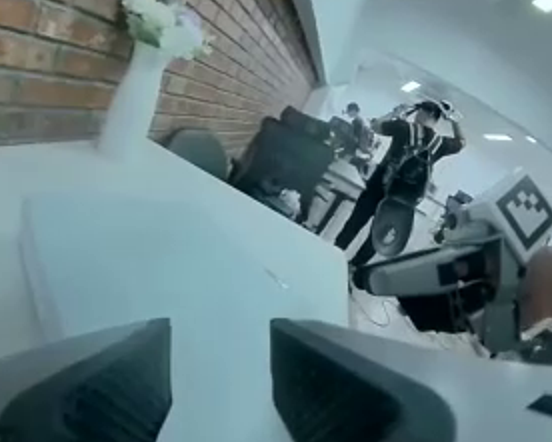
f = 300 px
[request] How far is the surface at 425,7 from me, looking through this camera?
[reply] 286.0cm.
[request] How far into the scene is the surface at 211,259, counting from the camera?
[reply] 34.8cm.
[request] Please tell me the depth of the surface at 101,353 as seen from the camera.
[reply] 7.6cm.
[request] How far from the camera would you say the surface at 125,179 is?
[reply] 50.1cm.
